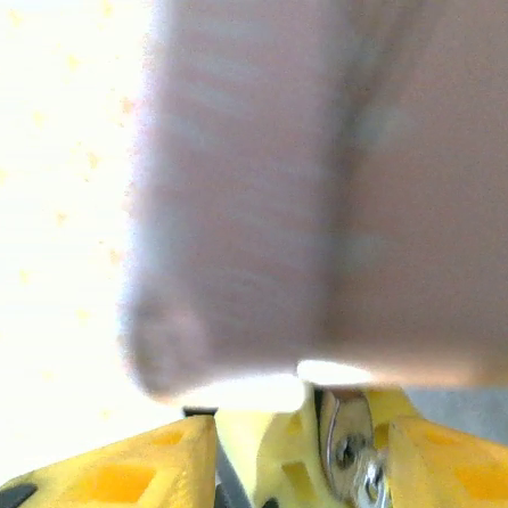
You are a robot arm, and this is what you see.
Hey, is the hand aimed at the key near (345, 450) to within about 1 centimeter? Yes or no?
No
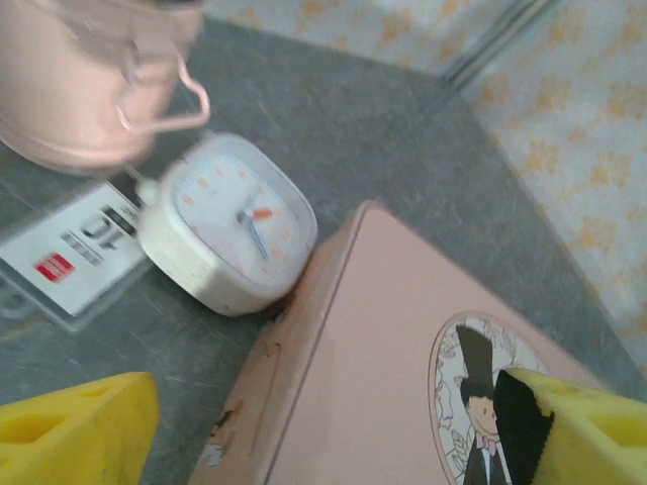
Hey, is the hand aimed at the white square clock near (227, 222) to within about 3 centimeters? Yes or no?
No
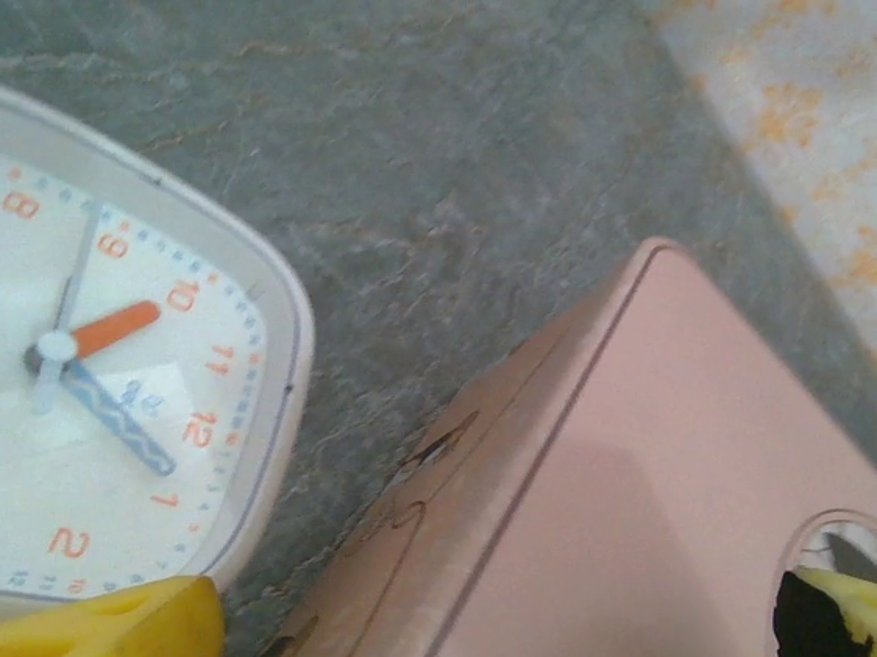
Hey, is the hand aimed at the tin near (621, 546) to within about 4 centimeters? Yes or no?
Yes
